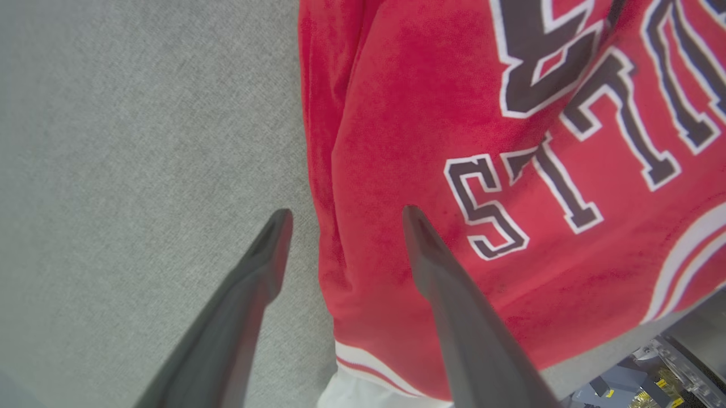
Q: How far from the camera would you say the point at <295, 187> is? (in centimeters)
A: 15.5
Q: Who's closer to the camera, the point at <583, 119> or the point at <486, 229>?
A: point at <583, 119>
Q: The point at <359, 371> vs the point at <397, 198>, which is nearer the lens?
A: point at <397, 198>
Q: Looking at this photo, what's the depth of the point at <359, 361>? (in centimeters)
A: 16.4
Q: Estimate the distance between the camera and the point at <621, 345>. (in centimeters)
A: 18.7
Q: How far is the point at <486, 229> located from the point at <359, 371>? (in centimeters)
A: 11.5
